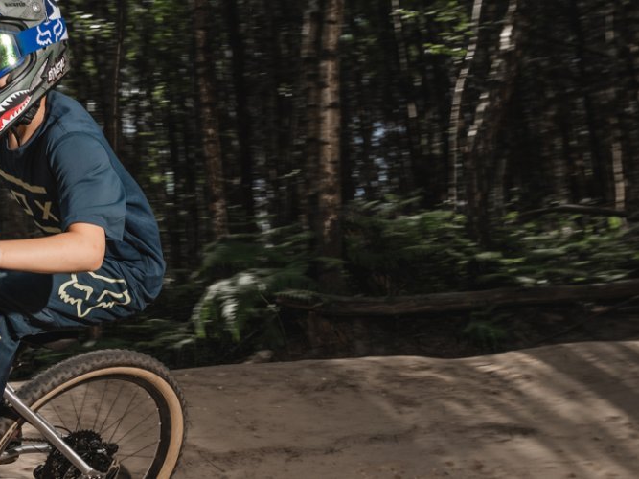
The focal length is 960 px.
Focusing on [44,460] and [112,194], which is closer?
[112,194]

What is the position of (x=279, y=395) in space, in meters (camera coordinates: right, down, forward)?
(-0.20, 0.73, 4.52)

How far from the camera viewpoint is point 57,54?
98.1 inches

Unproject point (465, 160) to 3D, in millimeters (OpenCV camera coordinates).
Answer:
(1134, -631, 7911)

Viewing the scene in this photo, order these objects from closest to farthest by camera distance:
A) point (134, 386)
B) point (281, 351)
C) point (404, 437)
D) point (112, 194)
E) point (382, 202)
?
point (112, 194) → point (134, 386) → point (404, 437) → point (281, 351) → point (382, 202)

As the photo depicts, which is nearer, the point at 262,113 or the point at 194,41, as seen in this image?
the point at 194,41

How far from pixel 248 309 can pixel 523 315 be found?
2.03 meters

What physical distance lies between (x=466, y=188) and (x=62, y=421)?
5.14 meters

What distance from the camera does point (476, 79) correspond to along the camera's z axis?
9.16 metres

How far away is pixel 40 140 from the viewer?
2449 millimetres

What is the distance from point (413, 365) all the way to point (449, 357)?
1.69 metres

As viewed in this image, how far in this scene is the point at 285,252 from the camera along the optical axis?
6857 millimetres

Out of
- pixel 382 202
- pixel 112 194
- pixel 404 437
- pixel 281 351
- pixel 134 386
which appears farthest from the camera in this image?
pixel 382 202

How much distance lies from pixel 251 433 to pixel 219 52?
527cm

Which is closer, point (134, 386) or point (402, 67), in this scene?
point (134, 386)

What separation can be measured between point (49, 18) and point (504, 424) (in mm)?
2773

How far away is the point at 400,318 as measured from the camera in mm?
6769

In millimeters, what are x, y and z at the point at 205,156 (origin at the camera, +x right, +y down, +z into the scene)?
(-915, -659, 7587)

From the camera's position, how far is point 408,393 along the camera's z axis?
467 cm

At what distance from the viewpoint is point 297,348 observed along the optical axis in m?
6.54

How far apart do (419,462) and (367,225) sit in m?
3.29

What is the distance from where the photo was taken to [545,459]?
399cm

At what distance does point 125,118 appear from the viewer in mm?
8509
